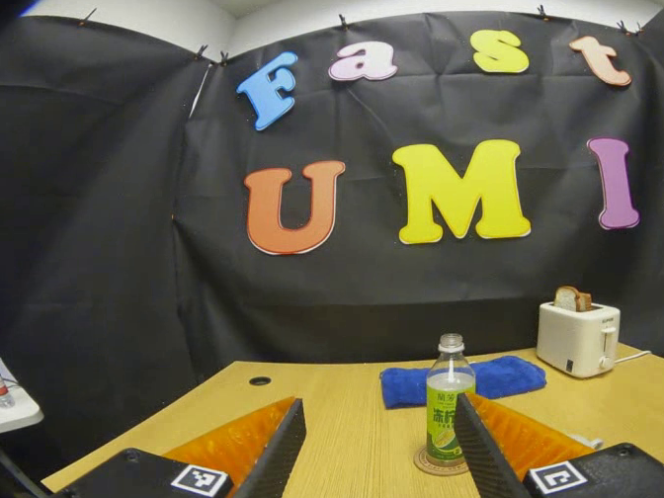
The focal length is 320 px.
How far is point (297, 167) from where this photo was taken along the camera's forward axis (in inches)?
33.10

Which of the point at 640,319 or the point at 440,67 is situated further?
the point at 440,67

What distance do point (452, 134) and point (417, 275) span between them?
0.41 m

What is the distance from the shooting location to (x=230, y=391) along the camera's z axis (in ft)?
1.87

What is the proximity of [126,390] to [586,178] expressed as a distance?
136.6 centimetres

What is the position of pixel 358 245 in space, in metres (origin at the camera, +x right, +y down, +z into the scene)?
(0.063, -0.010, 0.759)

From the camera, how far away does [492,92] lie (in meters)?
0.69

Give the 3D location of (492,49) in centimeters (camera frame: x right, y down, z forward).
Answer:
(46.1, -72.5, 69.1)

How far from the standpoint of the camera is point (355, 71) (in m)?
0.82

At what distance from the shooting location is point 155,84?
809 millimetres

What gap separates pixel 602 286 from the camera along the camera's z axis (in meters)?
0.57

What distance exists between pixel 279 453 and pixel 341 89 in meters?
0.97

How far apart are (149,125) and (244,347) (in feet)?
2.75

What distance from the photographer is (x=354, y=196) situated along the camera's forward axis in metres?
0.78

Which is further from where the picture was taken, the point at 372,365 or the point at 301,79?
the point at 301,79

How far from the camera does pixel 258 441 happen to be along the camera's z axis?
0.335ft

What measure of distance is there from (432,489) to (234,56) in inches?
58.71

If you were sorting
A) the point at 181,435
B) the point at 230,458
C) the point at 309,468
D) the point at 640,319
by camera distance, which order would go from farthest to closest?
the point at 640,319 → the point at 181,435 → the point at 309,468 → the point at 230,458

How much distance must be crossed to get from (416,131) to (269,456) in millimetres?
811

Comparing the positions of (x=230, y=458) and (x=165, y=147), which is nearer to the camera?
(x=230, y=458)

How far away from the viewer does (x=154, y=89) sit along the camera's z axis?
0.81 meters

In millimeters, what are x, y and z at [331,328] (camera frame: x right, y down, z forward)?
(-4, 227, 766)

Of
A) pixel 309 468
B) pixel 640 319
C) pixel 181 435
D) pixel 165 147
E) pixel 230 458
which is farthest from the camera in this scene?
pixel 165 147
